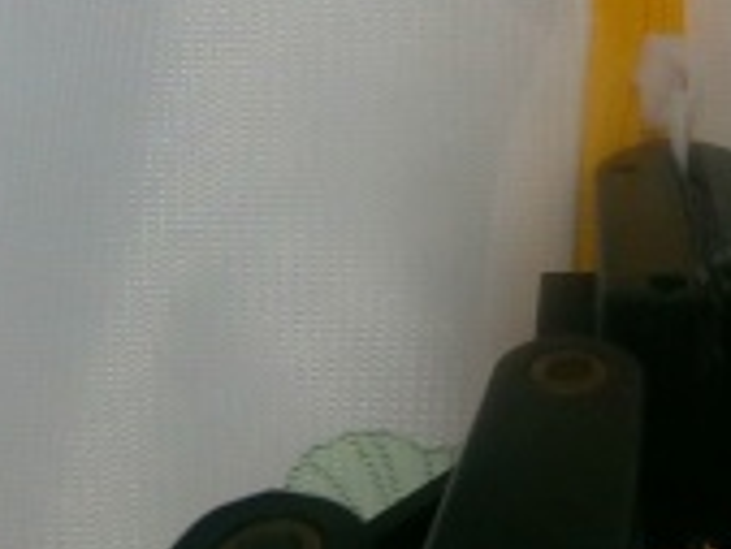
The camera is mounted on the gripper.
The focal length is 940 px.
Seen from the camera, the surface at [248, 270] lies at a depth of 13.3 cm.
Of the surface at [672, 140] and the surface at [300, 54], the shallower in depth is the surface at [672, 140].
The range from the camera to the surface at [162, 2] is 13.0 cm.
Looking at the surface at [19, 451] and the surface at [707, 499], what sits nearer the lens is the surface at [707, 499].
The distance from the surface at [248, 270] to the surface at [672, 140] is 5.9 cm.
